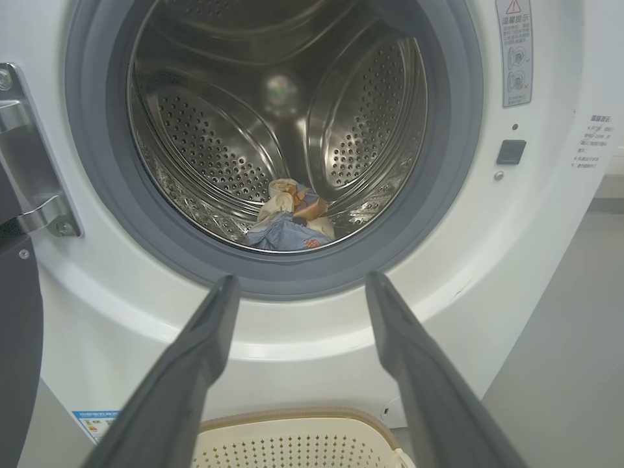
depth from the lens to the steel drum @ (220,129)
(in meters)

roughly 0.584 m

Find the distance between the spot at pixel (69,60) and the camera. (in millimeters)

roughly 207 mm

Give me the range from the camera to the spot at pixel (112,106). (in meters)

roughly 0.236 m

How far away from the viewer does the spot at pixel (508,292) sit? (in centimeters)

roughly 35.5 cm

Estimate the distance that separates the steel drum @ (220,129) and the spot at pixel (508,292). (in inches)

roughly 20.4 in

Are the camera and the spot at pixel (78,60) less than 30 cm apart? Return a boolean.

true

